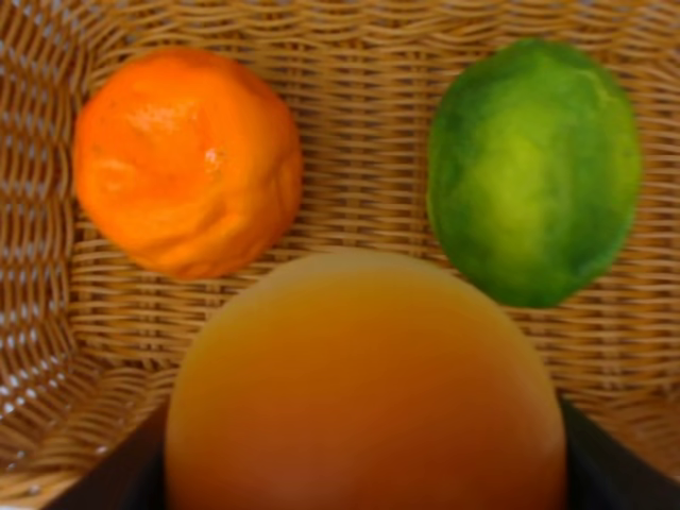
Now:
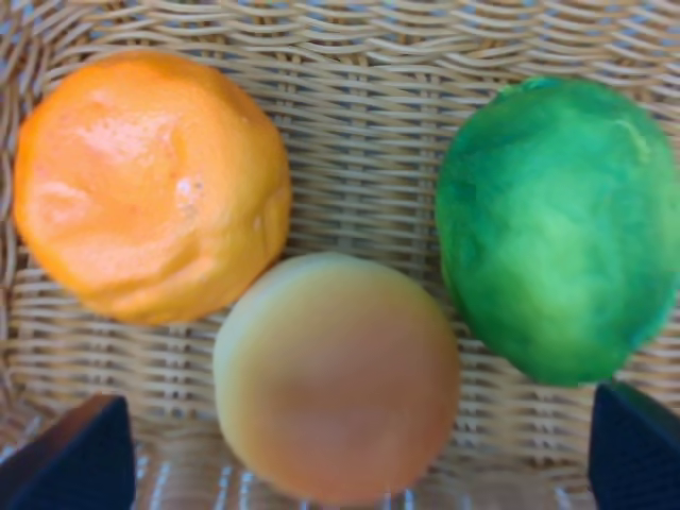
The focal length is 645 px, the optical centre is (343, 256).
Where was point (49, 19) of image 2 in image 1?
[92, 29]
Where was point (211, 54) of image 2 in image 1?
[229, 48]
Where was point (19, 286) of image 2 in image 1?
[77, 256]
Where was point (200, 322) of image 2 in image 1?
[231, 279]
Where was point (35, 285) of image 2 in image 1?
[91, 254]
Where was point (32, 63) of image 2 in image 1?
[79, 66]
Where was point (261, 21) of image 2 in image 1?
[270, 17]
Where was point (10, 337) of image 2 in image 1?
[71, 300]
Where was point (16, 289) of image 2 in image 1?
[75, 259]
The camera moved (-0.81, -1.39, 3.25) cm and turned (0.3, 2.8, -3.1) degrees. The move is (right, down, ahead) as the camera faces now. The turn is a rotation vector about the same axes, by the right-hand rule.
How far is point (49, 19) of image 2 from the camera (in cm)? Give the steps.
In image 1: (92, 29)
Lens distortion: small
Without the rotation = (92, 29) rotated by (-0.3, -2.8, 3.1) degrees = (68, 14)
Parallax in x = 68 − 49 = 19 px
Pixels from centre = 68 − 343 = -275 px
Depth = (focal length × move right − pixels from centre × move ahead) ÷ parallax = (645 × (-0.81) − (-275) × 3.25) ÷ 19 = (-522.45 − (-893.75)) ÷ 19 = 371.3 ÷ 19 = 19.5 cm
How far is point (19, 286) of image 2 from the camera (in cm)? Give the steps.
In image 1: (77, 256)
Lens distortion: small
Without the rotation = (77, 256) rotated by (-0.3, -2.8, 3.1) degrees = (40, 244)
Parallax in y = 244 − 286 = -42 px
Pixels from centre = 244 − 256 = -12 px
Depth = (focal length × move down − pixels from centre × move ahead) ÷ parallax = (645 × (-1.39) − (-12) × 3.25) ÷ (-42) = (-896.55 − (-39)) ÷ (-42) = -857.55 ÷ (-42) = 20.4 cm
